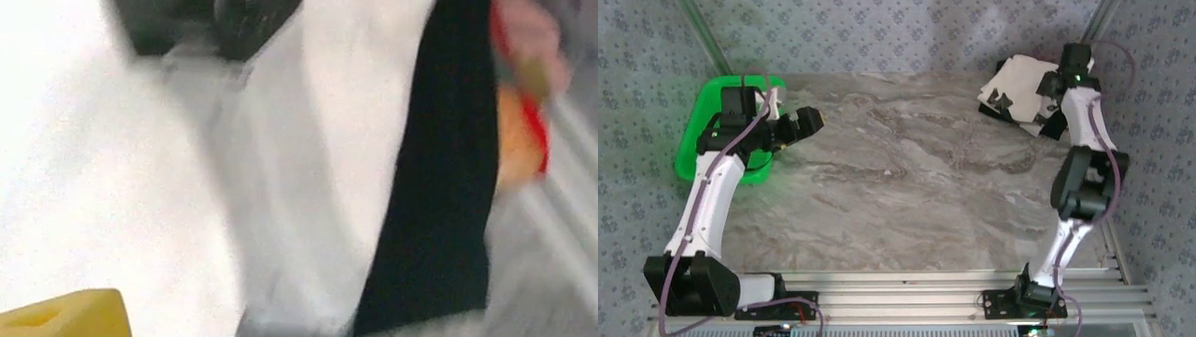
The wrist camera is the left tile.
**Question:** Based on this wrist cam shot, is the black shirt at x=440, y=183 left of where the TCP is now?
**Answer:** no

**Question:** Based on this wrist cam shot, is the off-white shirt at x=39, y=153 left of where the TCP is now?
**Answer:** yes

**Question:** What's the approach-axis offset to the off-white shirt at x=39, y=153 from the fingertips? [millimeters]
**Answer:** around 81 mm

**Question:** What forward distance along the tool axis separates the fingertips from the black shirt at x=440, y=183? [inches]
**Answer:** around 5.3 in

